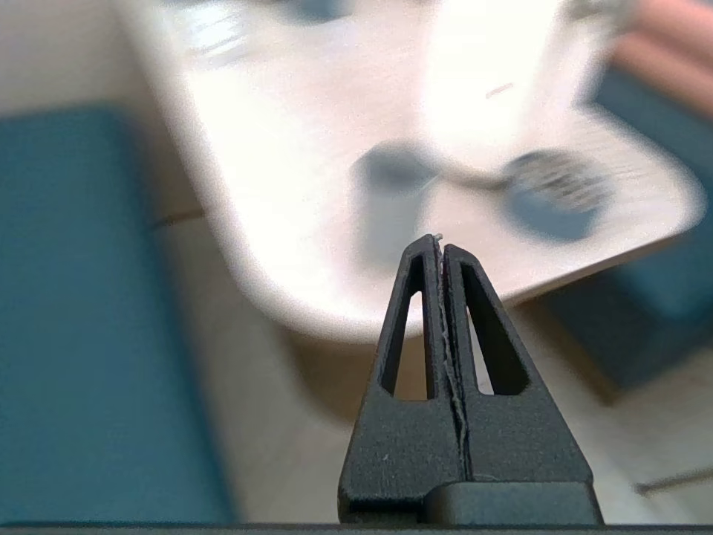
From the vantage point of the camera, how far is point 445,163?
2.138ft

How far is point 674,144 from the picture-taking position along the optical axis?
1.341 metres

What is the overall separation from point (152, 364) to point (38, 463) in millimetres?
185

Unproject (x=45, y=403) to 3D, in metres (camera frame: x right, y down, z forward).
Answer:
(-0.443, 0.194, 0.716)

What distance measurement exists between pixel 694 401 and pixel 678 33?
98.9cm

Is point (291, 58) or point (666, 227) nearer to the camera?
point (666, 227)

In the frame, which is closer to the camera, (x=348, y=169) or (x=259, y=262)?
(x=259, y=262)

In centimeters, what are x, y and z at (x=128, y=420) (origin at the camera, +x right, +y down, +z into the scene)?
(-31.9, 21.6, 69.7)

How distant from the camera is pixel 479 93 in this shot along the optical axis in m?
0.564

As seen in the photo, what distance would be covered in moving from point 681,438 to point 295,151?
1227mm

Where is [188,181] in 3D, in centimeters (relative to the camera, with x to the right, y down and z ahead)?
(-53.9, -27.8, 160.2)

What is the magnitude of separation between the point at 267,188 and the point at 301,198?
0.049 meters

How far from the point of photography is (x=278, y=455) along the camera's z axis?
43.75 inches

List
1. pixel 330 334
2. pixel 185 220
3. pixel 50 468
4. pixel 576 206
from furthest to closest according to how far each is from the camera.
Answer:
pixel 185 220 > pixel 50 468 > pixel 576 206 > pixel 330 334

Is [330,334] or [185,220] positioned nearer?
[330,334]

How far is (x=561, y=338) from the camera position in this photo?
1.325m

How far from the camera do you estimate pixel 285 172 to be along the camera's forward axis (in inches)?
25.54

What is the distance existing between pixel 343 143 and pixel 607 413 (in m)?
1.041

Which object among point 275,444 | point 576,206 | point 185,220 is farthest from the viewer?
point 185,220

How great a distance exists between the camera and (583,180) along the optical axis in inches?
23.17

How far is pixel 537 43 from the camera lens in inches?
19.95

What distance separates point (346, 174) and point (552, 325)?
0.952m

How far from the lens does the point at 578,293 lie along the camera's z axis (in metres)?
1.178
